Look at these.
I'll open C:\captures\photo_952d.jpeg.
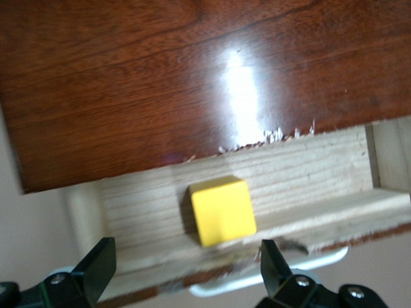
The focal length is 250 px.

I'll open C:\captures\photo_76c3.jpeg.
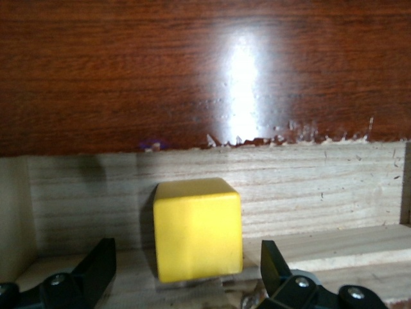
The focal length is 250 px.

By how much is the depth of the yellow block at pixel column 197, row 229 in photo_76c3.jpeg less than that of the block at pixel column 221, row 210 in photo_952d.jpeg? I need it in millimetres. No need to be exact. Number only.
73

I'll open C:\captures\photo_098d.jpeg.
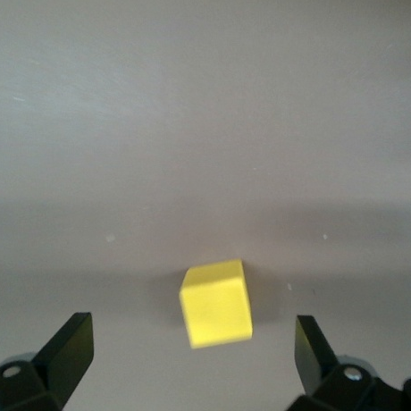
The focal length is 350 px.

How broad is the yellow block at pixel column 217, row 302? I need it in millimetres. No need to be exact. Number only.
53

